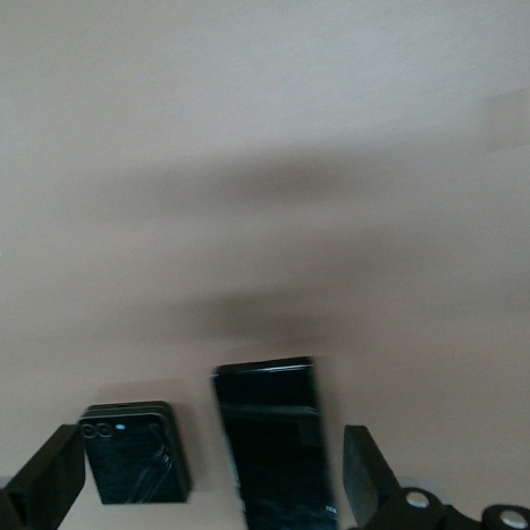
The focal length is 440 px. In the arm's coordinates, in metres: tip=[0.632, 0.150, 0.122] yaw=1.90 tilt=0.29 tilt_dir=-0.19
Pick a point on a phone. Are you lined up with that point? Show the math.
Phone: at (267, 400)
Where the gripper would land: (255, 297)
Gap right in the image ~ 0.009 m
Gap up in the image ~ -0.070 m
Image right, in the arm's axes = (cos(yaw), sin(yaw)) = (cos(1.90), sin(1.90)) = (-0.323, 0.946)
Image up, in the arm's axes = (-sin(yaw), cos(yaw)) = (-0.946, -0.323)
Move = gap right * image right + gap up * image up = 0.009 * (-0.323, 0.946) + (-0.070) * (-0.946, -0.323) = (0.063, 0.031) m
Target = tip + move = (0.632, 0.150) + (0.063, 0.031) = (0.695, 0.181) m
Distance to move = sqrt(0.063**2 + 0.031**2) = 0.070 m
Lined up (within 0.02 m)? 0.070 >= 0.02, so no
